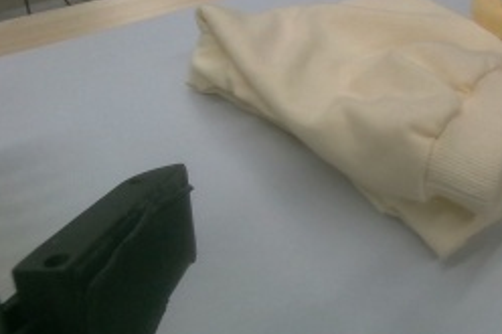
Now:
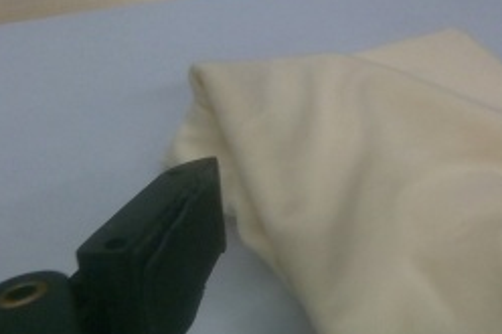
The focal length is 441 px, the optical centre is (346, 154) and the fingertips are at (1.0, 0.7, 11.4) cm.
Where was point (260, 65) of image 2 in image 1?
[244, 13]
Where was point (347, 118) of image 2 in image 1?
[302, 29]
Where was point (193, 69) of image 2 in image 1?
[197, 12]
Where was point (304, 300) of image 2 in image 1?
[274, 107]
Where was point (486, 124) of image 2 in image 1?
[400, 21]
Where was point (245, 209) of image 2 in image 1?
[237, 76]
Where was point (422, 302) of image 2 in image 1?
[349, 97]
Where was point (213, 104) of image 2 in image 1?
[213, 29]
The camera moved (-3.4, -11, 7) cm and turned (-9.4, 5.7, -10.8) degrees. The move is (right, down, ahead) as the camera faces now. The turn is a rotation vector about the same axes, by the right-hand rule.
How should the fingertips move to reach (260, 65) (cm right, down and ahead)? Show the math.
Same point in image 1: (244, 13)
Lens distortion: small
With the camera's turn undone = (244, 13) rotated by (9.4, -5.7, 10.8) degrees = (226, -100)
Shift in y = -100 - 65 = -165 px
Pixels from centre = -100 - 154 = -254 px
Depth = (focal length × move down - pixels from centre × move ahead) / shift = (441 × (-11) - (-254) × 7) / (-165) = (-4851 - (-1778)) / (-165) = -3073 / (-165) = 18.6 cm
Right of the camera = (x - centre x) × depth / focal length = (260 - 346) × 18.6 / 441 = -3.6 cm
Down from the camera = (y - centre y) × depth / focal length = (65 - 154) × 18.6 / 441 = -3.8 cm
From the fingertips = (right, down, depth) - fingertips = (-3.6, -3.8, 18.6) - (1.0, 0.7, 11.4) = (-4.6, -4.5, 7.2) cm
Would the fingertips close on that exact spot? no
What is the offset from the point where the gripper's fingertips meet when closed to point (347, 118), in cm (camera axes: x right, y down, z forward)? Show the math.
Same point in image 1: (302, 29)
Lens distortion: small
With the camera's turn undone = (302, 29) rotated by (9.4, -5.7, 10.8) degrees = (286, -67)
Shift in y = -67 - 118 = -185 px
Pixels from centre = -67 - 154 = -221 px
Depth = (focal length × move down - pixels from centre × move ahead) / shift = (441 × (-11) - (-221) × 7) / (-185) = (-4851 - (-1547)) / (-185) = -3304 / (-185) = 17.9 cm
Right of the camera = (x - centre x) × depth / focal length = (347 - 346) × 17.9 / 441 = 0.0 cm
Down from the camera = (y - centre y) × depth / focal length = (118 - 154) × 17.9 / 441 = -1.5 cm
From the fingertips = (right, down, depth) - fingertips = (0.0, -1.5, 17.9) - (1.0, 0.7, 11.4) = (-1.0, -2.2, 6.5) cm
Would the fingertips close on that exact spot? no
